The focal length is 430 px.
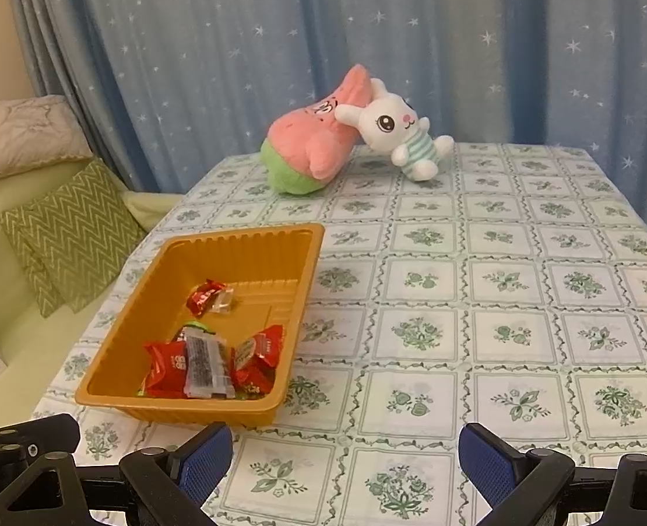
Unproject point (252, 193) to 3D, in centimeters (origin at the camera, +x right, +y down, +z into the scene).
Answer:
(-12.9, -12.8, 78.4)

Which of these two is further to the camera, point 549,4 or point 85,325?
point 85,325

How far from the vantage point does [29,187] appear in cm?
118.2

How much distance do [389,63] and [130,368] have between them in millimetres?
816

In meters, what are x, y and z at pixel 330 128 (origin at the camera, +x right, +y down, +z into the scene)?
(0.010, -0.218, 0.681)

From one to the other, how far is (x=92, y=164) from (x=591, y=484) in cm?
154.6

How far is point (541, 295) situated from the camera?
450mm

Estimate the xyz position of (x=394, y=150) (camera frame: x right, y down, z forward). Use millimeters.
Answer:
(112, -185, 687)

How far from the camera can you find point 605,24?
2.048 feet

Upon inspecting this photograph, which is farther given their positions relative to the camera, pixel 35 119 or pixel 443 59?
pixel 35 119

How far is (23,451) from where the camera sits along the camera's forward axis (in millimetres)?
130

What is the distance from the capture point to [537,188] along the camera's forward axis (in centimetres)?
64.7

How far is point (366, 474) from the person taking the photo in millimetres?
319

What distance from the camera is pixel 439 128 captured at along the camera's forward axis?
0.936 meters

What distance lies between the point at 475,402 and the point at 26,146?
1.475 meters

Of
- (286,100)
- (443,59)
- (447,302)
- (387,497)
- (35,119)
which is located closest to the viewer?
(387,497)

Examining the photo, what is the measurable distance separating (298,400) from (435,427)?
131 millimetres

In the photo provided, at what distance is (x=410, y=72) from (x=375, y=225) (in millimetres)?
488

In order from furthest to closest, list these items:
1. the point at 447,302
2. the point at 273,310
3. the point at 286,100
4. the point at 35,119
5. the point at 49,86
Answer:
1. the point at 49,86
2. the point at 35,119
3. the point at 286,100
4. the point at 273,310
5. the point at 447,302

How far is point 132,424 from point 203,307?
0.175 metres

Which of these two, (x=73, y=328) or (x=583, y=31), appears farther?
(x=73, y=328)

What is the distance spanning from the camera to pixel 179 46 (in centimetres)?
111.0

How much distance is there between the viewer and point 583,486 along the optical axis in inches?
2.81
